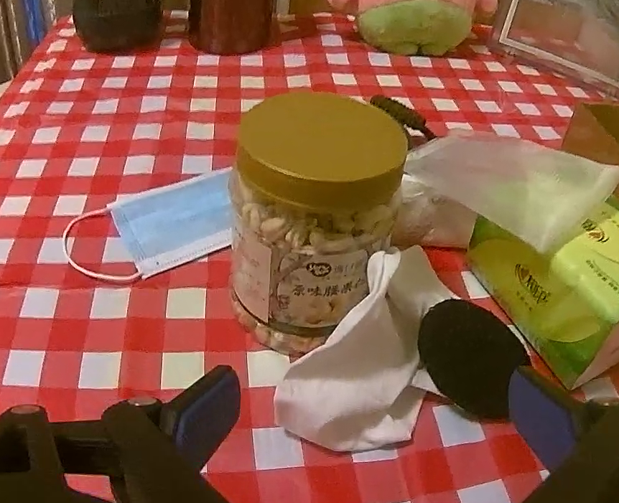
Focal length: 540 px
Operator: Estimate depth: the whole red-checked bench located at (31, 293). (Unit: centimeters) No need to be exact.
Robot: approx. 35 centimeters
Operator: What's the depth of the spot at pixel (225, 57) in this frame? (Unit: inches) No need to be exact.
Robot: approx. 25 inches
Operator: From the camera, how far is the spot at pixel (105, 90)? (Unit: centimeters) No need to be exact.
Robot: approx. 56 centimeters
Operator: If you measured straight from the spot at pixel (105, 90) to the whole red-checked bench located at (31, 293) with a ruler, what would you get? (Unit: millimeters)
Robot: approx. 297 millimeters
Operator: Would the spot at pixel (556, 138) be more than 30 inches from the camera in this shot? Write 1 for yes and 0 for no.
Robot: 0
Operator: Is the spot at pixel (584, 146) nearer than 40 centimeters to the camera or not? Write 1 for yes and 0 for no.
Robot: 0
